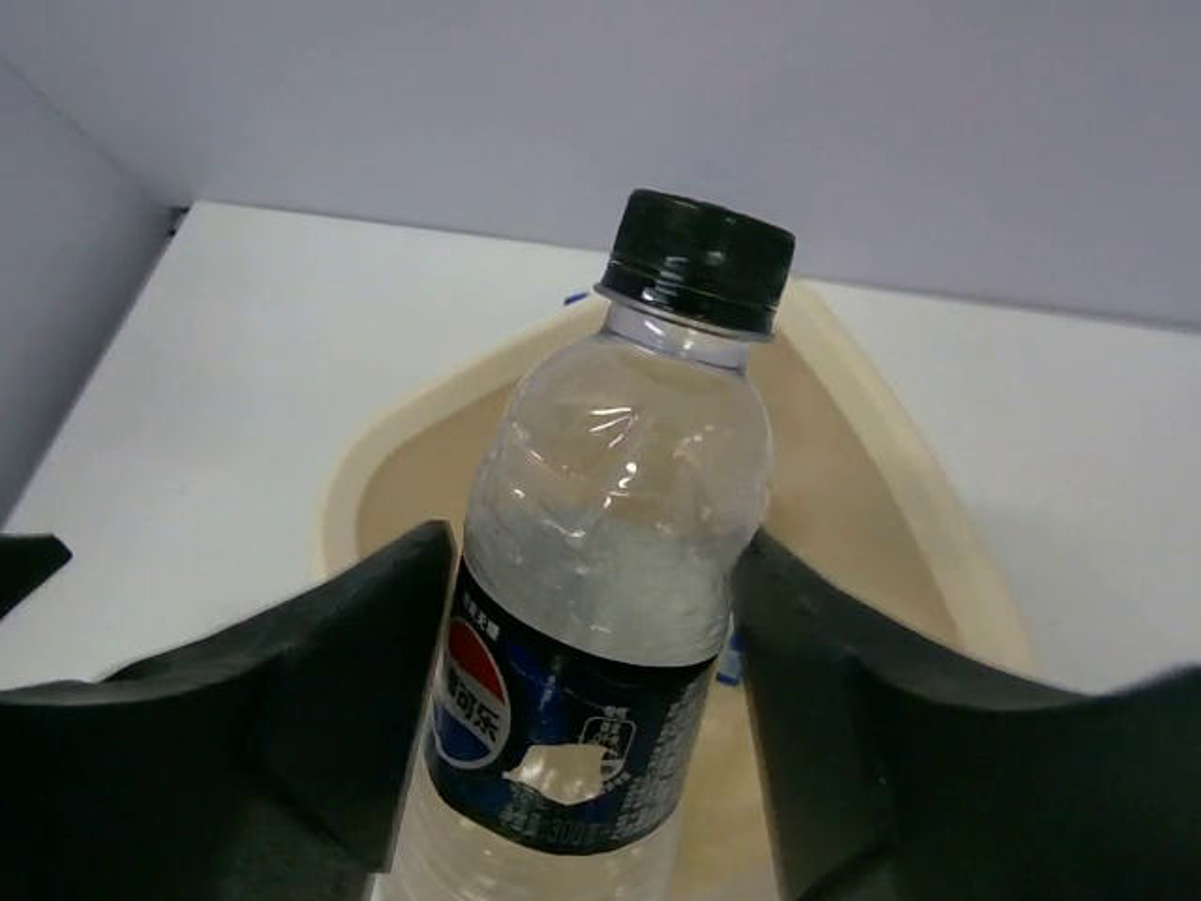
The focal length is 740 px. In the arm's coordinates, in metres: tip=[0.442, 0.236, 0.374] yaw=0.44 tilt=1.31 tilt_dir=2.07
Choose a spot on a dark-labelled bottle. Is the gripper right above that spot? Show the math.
Dark-labelled bottle: pixel (620, 528)
Where the gripper would land: (588, 539)
Error right in the image ~ 0.012 m
Error up in the image ~ -0.007 m
Image right, in the arm's axes = (cos(yaw), sin(yaw)) = (cos(0.44), sin(0.44)) = (0.905, 0.426)
Image up, in the arm's axes = (-sin(yaw), cos(yaw)) = (-0.426, 0.905)
Move = error right * image right + error up * image up = 0.012 * (0.905, 0.426) + (-0.007) * (-0.426, 0.905) = (0.014, -0.001) m
Goal = tip + move = (0.442, 0.236) + (0.014, -0.001) = (0.456, 0.235) m
Distance to move = sqrt(0.014**2 + (-0.001)**2) = 0.014 m
Lined up (within 0.02 m)? 0.014 < 0.02, so yes
